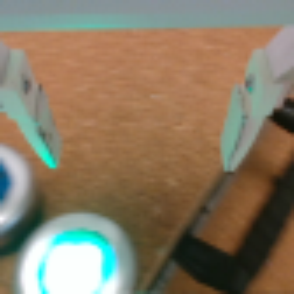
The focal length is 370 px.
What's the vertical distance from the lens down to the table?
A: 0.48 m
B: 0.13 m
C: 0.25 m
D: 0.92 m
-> C
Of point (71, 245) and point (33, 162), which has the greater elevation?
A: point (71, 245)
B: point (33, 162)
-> A
